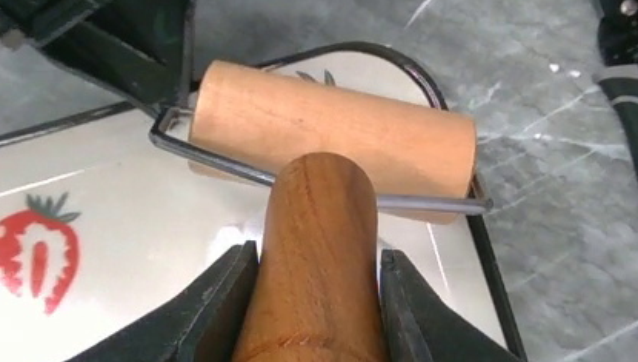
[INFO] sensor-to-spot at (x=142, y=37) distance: 0.258 m
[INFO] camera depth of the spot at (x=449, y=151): 0.224 m
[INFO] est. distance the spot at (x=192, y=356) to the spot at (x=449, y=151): 0.154 m
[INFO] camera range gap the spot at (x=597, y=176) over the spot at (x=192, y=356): 0.228 m
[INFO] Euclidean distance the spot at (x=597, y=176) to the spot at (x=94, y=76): 0.231 m
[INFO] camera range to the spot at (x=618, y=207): 0.311 m
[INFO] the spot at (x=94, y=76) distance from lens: 0.275 m
